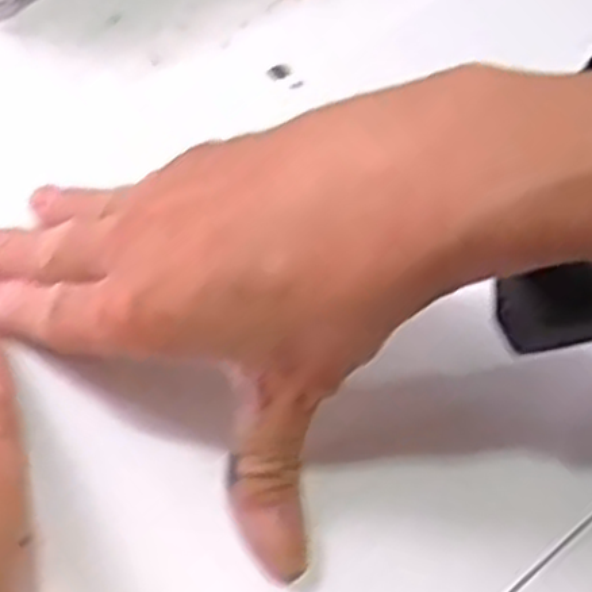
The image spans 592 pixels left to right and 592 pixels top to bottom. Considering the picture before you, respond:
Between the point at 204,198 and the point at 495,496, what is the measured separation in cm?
13.5

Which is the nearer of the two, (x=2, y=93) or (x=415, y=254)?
(x=415, y=254)

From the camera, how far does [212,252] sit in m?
0.25

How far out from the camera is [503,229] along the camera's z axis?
0.22 m

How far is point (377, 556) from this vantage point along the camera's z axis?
0.30 metres

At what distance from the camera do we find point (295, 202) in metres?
0.24

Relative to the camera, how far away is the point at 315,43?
0.42 meters

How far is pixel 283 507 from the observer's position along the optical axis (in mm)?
295

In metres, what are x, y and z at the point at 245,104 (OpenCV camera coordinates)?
(-0.021, -0.079, 0.398)

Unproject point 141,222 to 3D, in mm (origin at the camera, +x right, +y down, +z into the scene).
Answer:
(-44, -21, 276)

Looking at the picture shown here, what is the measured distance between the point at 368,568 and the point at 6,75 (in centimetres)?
26.1

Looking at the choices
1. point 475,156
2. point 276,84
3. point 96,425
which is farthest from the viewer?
point 276,84

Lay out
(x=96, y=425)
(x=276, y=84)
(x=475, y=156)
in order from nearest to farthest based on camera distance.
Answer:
1. (x=475, y=156)
2. (x=96, y=425)
3. (x=276, y=84)

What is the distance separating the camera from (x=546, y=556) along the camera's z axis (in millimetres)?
301

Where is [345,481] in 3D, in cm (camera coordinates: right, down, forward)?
(1.5, 5.8, 31.4)

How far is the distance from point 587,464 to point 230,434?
11.4 cm

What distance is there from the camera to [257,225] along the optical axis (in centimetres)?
24.2

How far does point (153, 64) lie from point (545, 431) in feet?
0.74

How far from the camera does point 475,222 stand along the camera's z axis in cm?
22.1

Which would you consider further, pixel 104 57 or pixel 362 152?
pixel 104 57

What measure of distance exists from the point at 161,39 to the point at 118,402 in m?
0.18

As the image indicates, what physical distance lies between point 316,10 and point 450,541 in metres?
0.25

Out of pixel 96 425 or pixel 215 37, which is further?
pixel 215 37
